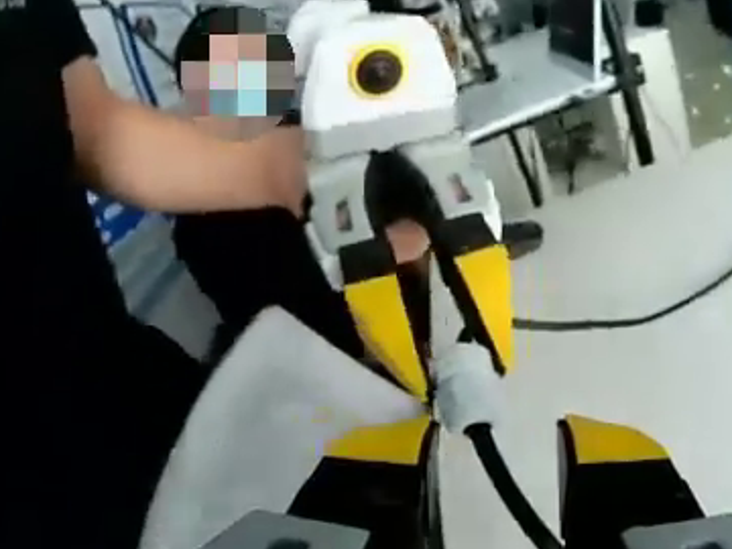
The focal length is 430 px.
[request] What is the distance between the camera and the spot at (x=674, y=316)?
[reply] approximately 12.4 inches
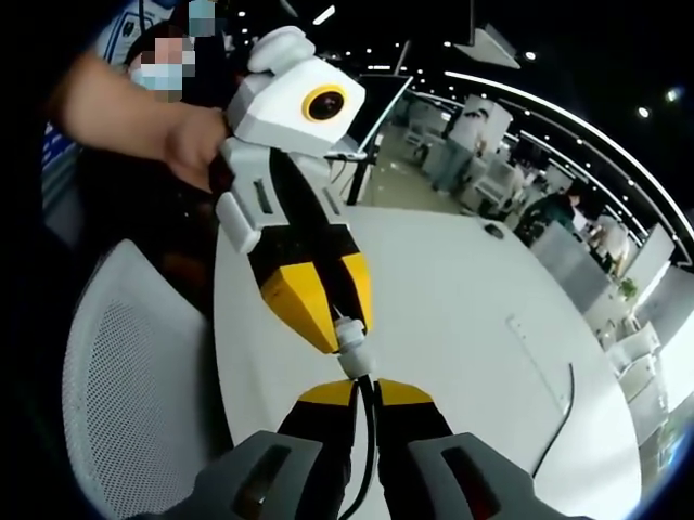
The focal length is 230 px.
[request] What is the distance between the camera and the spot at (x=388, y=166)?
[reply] approximately 136.2 inches
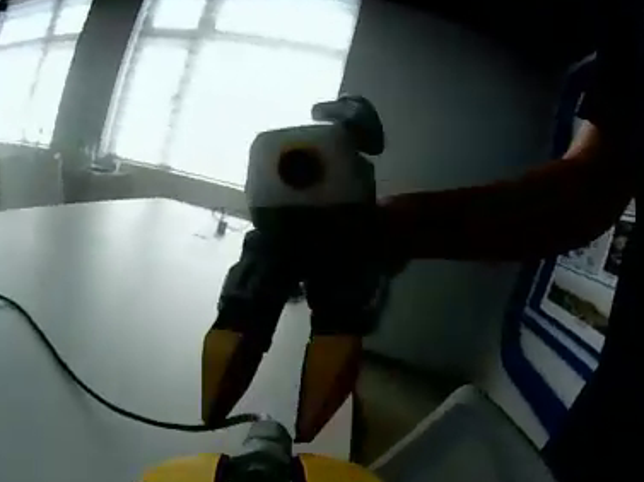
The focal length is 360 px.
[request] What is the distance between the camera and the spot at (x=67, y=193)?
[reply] approximately 81.2 inches
